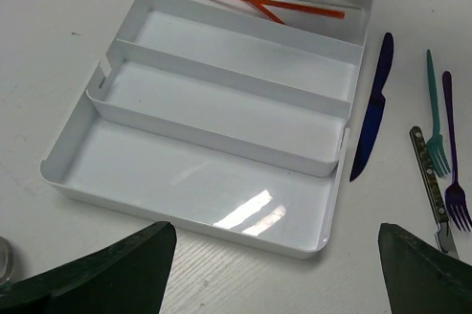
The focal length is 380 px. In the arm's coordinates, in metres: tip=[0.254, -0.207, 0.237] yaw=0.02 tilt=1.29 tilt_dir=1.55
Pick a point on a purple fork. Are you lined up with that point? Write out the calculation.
Purple fork: pixel (454, 167)
Where the gripper would land, going straight down: (252, 299)
Gap right in the picture ≈ 0.223 m
Gap up in the picture ≈ 0.150 m
Picture right, in the arm's axes = (cos(yaw), sin(yaw)) = (cos(0.02), sin(0.02)) = (1.000, 0.020)
Picture up, in the arm's axes = (-sin(yaw), cos(yaw)) = (-0.020, 1.000)
Move = gap right × picture right + gap up × picture up = 0.223 × (1.000, 0.020) + 0.150 × (-0.020, 1.000) = (0.220, 0.154) m
New position = tip + move = (0.254, -0.207) + (0.220, 0.154) = (0.474, -0.053) m
Length of the move = √(0.220² + 0.154²) = 0.269 m
Lined up (within 0.02 m)? 0.269 ≥ 0.02, so no
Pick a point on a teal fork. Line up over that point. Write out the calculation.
Teal fork: pixel (435, 114)
Where the gripper would land, going straight down: (252, 299)
Gap right in the picture ≈ 0.208 m
Gap up in the picture ≈ 0.216 m
Picture right, in the arm's axes = (cos(yaw), sin(yaw)) = (cos(0.02), sin(0.02)) = (1.000, 0.020)
Picture up, in the arm's axes = (-sin(yaw), cos(yaw)) = (-0.020, 1.000)
Move = gap right × picture right + gap up × picture up = 0.208 × (1.000, 0.020) + 0.216 × (-0.020, 1.000) = (0.204, 0.220) m
New position = tip + move = (0.254, -0.207) + (0.204, 0.220) = (0.458, 0.013) m
Length of the move = √(0.204² + 0.220²) = 0.300 m
Lined up already (within 0.02 m)? 0.300 ≥ 0.02, so no
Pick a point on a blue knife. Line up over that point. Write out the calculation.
Blue knife: pixel (372, 109)
Where the gripper would land, going straight down: (252, 299)
Gap right in the picture ≈ 0.131 m
Gap up in the picture ≈ 0.217 m
Picture right, in the arm's axes = (cos(yaw), sin(yaw)) = (cos(0.02), sin(0.02)) = (1.000, 0.020)
Picture up, in the arm's axes = (-sin(yaw), cos(yaw)) = (-0.020, 1.000)
Move = gap right × picture right + gap up × picture up = 0.131 × (1.000, 0.020) + 0.217 × (-0.020, 1.000) = (0.127, 0.220) m
New position = tip + move = (0.254, -0.207) + (0.127, 0.220) = (0.381, 0.013) m
Length of the move = √(0.127² + 0.220²) = 0.254 m
Lined up already (within 0.02 m)? 0.254 ≥ 0.02, so no
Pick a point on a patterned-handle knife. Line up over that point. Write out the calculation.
Patterned-handle knife: pixel (428, 176)
Where the gripper would land, going straight down: (252, 299)
Gap right in the picture ≈ 0.189 m
Gap up in the picture ≈ 0.134 m
Picture right, in the arm's axes = (cos(yaw), sin(yaw)) = (cos(0.02), sin(0.02)) = (1.000, 0.020)
Picture up, in the arm's axes = (-sin(yaw), cos(yaw)) = (-0.020, 1.000)
Move = gap right × picture right + gap up × picture up = 0.189 × (1.000, 0.020) + 0.134 × (-0.020, 1.000) = (0.186, 0.138) m
New position = tip + move = (0.254, -0.207) + (0.186, 0.138) = (0.440, -0.069) m
Length of the move = √(0.186² + 0.138²) = 0.232 m
Lined up already (within 0.02 m)? 0.232 ≥ 0.02, so no
